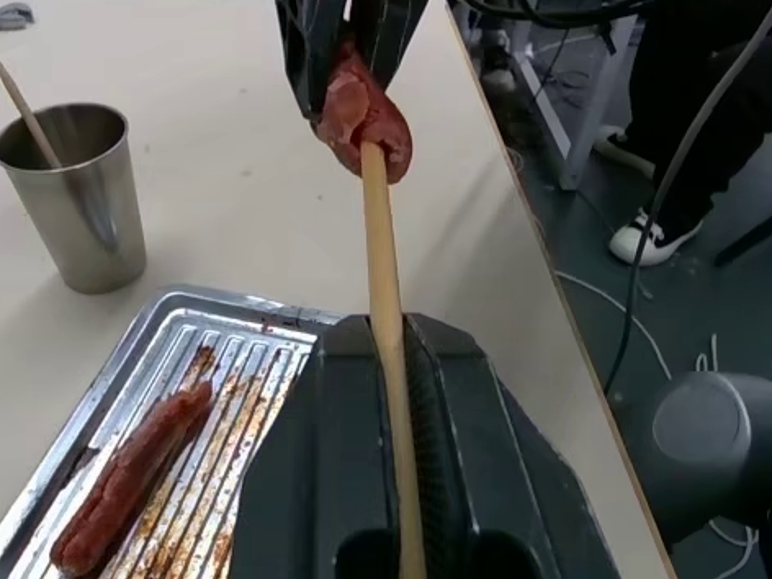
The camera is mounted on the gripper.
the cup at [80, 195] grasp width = 5.4 cm
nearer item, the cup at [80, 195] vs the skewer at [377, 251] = the skewer
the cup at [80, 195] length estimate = 9.8 cm
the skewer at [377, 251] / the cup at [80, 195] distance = 23.9 cm
